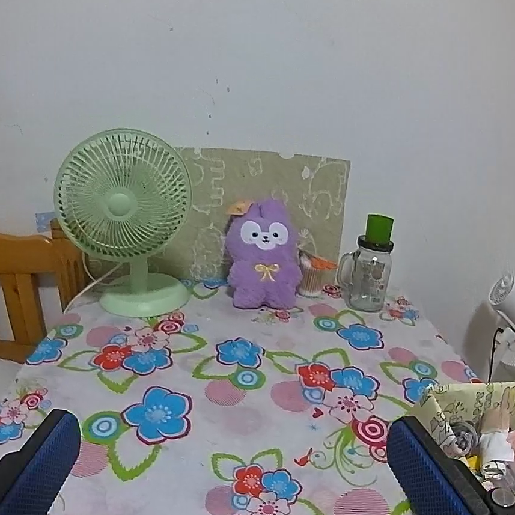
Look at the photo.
Q: A speaker who always confuses left and right asks for 'the right one' of the green lid and the purple plush toy in this picture. Which do they actually want, the purple plush toy or the green lid?
A: The purple plush toy
Q: If a sheet were pulled sideways across the picture so it covered the green lid before the green desk fan, which side would it come from, left or right?
A: Right
Q: Suppose a straight sweep across the picture passes the green desk fan and then the purple plush toy. Does it end on the right or left side?
A: Right
